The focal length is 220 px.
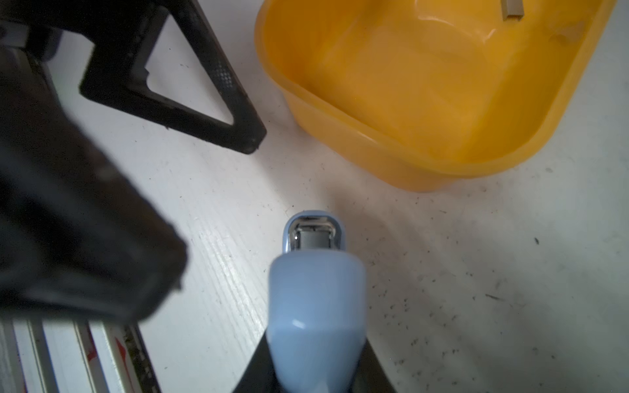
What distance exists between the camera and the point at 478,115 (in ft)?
0.550

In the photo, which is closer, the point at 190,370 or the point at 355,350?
the point at 355,350

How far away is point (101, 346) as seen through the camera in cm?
15.2

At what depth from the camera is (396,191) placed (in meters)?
0.162

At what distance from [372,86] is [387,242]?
4.71 inches

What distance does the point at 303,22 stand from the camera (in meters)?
0.158

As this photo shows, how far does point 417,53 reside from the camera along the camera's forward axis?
0.622 ft

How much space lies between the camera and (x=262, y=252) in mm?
159

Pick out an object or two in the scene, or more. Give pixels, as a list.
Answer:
- stapler (316,306)

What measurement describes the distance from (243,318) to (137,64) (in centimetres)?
14.4

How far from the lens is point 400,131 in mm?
172

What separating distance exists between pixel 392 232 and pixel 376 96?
4.11 inches

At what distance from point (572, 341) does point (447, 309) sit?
0.230ft

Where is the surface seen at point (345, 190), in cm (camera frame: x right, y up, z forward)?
(2.4, 0.2, 16.5)

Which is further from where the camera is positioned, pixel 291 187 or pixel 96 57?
pixel 291 187

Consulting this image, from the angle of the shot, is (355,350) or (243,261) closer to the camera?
(355,350)

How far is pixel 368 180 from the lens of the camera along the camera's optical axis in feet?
0.544

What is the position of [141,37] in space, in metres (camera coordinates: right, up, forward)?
(-0.069, 0.059, 0.089)
